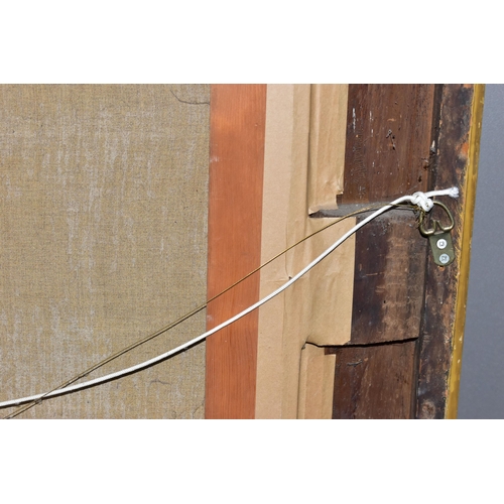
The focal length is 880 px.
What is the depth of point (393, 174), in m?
0.657
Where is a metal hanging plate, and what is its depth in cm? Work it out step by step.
Pixel: (442, 248)
Edge pixels: (438, 233), (446, 265)
Apparent size = √((446 − 438)² + (265 − 233)²) = 33 px
True size ≈ 2.5 cm
Depth = focal length × true size ÷ apparent size = 880 × 2.5 ÷ 33 = 66.7 cm
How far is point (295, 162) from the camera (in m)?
0.643
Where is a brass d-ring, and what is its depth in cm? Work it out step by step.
Pixel: (436, 222)
Edge pixels: (420, 231), (451, 213)
Apparent size = √((451 − 420)² + (231 − 213)²) = 36 px
True size ≈ 2.6 cm
Depth = focal length × true size ÷ apparent size = 880 × 2.6 ÷ 36 = 63.6 cm
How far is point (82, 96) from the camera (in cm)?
64.2
